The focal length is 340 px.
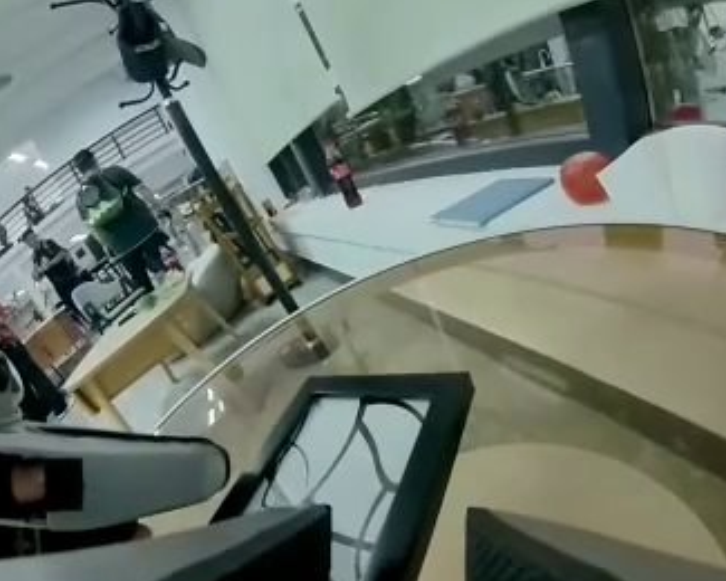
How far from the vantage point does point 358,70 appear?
95.4 cm

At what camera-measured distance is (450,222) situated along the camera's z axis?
2.049ft

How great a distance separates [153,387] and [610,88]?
2.431 metres

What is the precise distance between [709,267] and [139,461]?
1.182 feet

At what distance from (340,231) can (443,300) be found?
3.262 ft

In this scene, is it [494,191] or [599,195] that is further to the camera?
[494,191]

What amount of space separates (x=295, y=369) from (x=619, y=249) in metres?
0.336

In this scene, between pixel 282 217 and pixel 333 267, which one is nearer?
pixel 333 267

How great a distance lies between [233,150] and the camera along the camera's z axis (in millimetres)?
2734

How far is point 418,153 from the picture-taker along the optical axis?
4.006 ft

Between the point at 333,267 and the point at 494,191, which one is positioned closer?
the point at 494,191

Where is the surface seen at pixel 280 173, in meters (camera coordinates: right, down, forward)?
(-0.665, -0.948, 2.706)

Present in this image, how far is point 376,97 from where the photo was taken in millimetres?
965

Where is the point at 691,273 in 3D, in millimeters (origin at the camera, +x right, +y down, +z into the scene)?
(249, -23, 193)

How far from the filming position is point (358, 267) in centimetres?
137.0

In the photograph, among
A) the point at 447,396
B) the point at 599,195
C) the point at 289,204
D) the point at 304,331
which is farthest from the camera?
the point at 289,204

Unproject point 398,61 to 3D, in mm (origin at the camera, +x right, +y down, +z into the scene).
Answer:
(78, -581, 792)

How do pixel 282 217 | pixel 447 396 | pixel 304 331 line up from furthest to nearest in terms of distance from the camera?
1. pixel 282 217
2. pixel 304 331
3. pixel 447 396

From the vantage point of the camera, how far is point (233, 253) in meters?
2.236

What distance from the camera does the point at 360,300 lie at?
380mm

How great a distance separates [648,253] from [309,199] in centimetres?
222.5

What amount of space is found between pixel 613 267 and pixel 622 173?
0.203 metres

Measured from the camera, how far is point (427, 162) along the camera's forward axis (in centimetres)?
110.3
